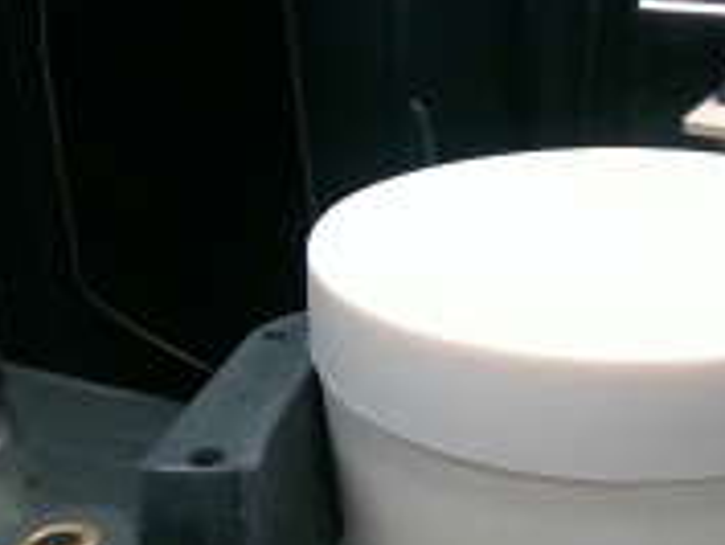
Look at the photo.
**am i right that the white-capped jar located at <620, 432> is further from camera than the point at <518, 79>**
nope

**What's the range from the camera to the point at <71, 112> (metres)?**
In camera coordinates, the point at <71, 112> has a depth of 1.401 m.

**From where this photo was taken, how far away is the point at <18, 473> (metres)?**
The distance from the camera to the point at <18, 473> is 0.194 m.

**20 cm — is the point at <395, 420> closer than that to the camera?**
yep

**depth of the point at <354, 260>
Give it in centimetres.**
Measured from the camera, the point at <354, 260> is 7.8 cm away.

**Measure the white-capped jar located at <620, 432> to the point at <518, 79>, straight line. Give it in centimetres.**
Straight-line distance, the white-capped jar located at <620, 432> to the point at <518, 79>: 219.0 cm.

